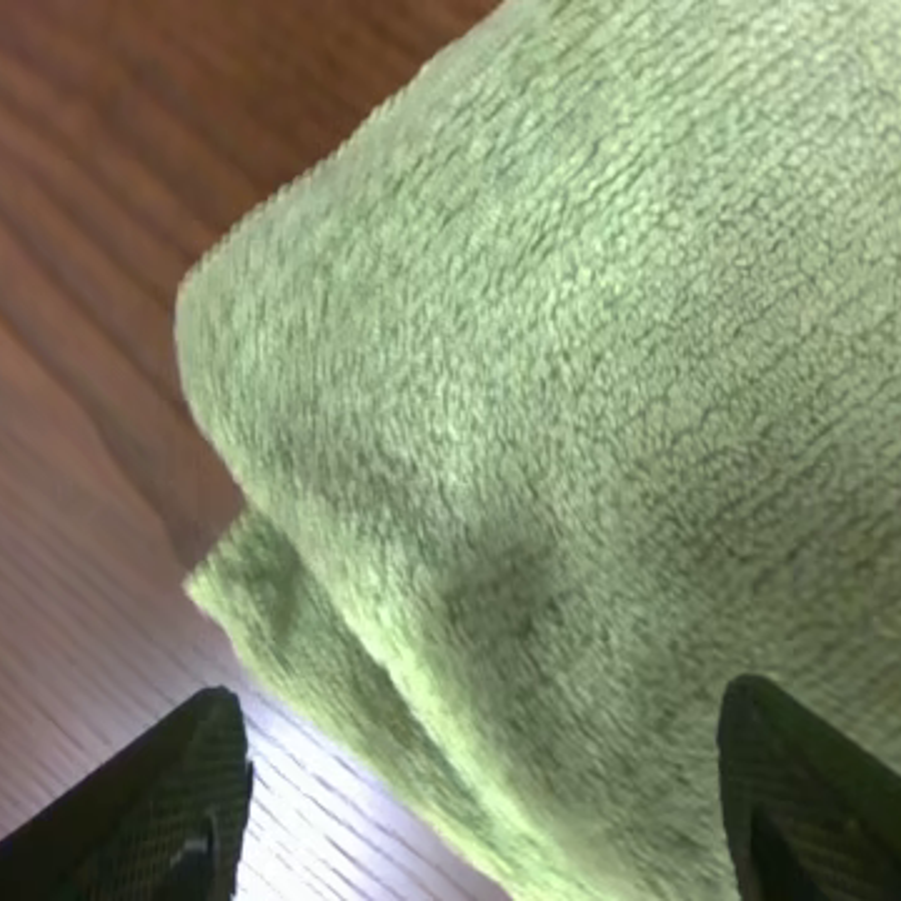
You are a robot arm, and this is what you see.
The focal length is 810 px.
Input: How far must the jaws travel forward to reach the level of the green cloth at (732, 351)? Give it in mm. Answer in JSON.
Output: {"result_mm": 49}
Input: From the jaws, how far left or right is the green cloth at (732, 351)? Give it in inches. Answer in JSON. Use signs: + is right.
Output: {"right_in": 1.6}
